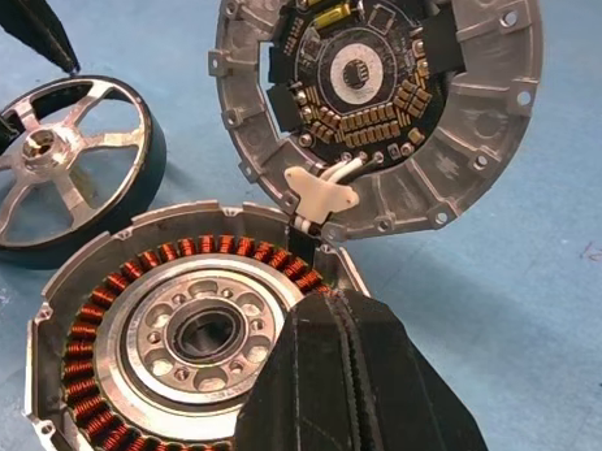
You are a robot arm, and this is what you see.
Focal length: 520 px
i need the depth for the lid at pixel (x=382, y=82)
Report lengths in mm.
145 mm
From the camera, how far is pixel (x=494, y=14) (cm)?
12.2 cm
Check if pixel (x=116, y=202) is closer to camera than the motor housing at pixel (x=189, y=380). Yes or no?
no
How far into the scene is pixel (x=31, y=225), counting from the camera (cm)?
21.6 cm
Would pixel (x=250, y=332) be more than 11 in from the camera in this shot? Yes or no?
no
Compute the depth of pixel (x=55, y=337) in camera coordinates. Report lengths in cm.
14.3 cm
